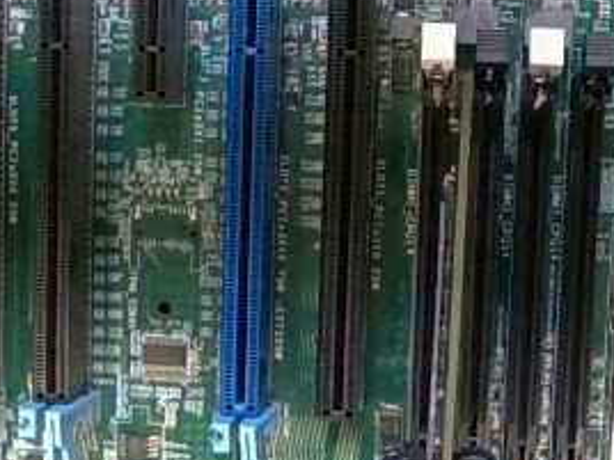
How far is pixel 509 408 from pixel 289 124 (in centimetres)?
7.6

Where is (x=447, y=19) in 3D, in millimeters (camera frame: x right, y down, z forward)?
(30, -44, 188)

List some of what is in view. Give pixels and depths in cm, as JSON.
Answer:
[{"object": "green motherboard", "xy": [163, 335], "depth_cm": 20.1}]

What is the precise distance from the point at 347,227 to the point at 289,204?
0.048 ft

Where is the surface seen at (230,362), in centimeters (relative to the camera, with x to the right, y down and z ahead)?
(-1.6, 2.8, 19.0)

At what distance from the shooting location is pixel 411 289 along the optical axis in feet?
0.63

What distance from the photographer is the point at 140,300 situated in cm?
20.1

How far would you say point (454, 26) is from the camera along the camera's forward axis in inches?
6.71

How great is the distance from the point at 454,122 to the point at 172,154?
0.06 meters

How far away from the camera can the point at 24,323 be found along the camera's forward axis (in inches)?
8.04

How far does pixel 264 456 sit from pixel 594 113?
3.95 inches

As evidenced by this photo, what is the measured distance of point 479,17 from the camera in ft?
0.60

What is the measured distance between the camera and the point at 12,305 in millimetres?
204

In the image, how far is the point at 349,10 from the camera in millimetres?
182

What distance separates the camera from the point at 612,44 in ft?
0.54
